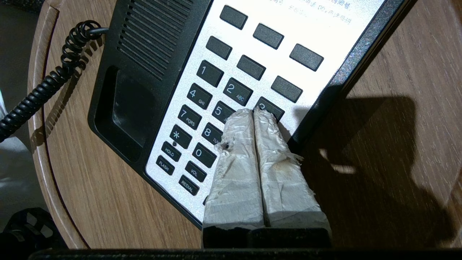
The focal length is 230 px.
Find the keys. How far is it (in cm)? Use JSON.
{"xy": [210, 74], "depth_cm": 13.3}
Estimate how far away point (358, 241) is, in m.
0.153
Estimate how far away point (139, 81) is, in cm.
15.8
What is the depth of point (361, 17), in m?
0.099
